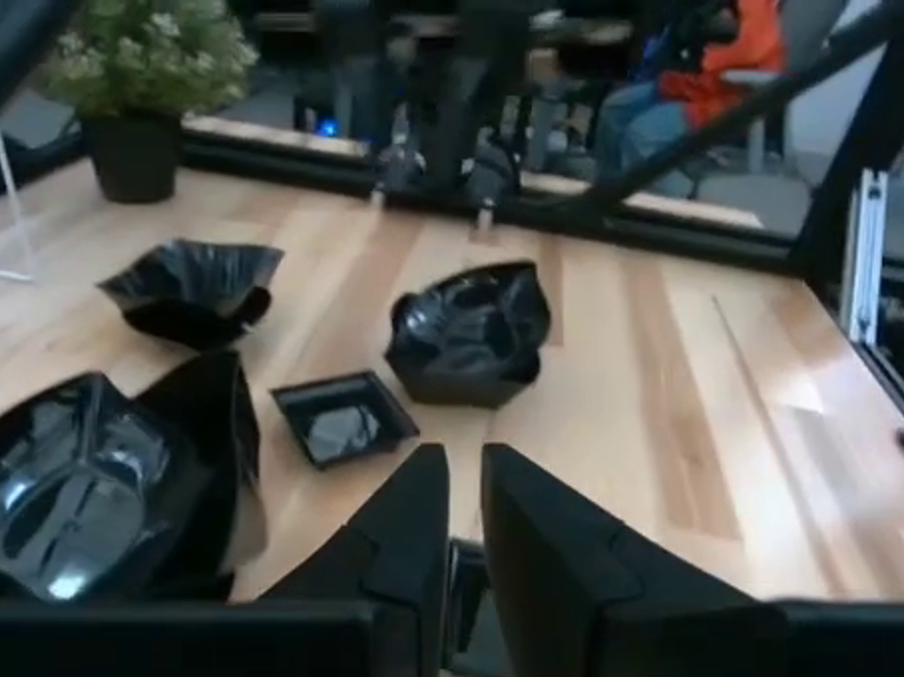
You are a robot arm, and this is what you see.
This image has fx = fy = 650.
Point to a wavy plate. x=198, y=289
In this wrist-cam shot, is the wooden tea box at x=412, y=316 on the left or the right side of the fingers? no wooden tea box in view
